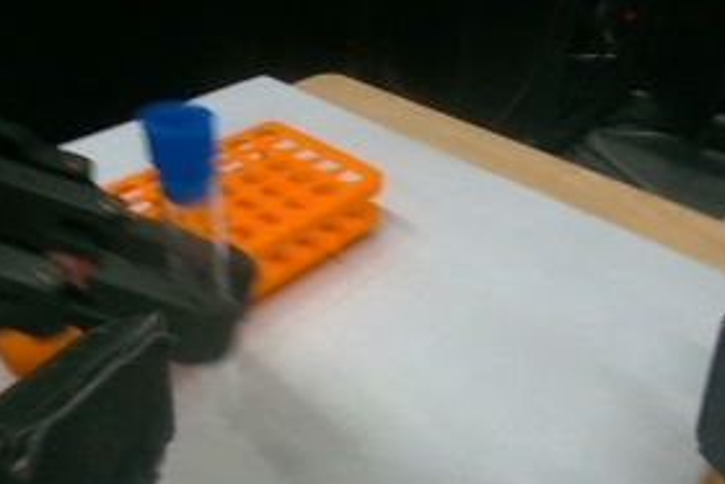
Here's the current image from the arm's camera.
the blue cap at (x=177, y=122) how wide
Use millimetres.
13 mm
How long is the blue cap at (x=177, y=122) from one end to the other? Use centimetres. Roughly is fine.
2 cm
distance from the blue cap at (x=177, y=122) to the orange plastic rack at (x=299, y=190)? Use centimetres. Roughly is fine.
24 cm
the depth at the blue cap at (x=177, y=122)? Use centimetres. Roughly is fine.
12 cm
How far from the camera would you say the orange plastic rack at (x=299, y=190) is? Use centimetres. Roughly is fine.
36 cm
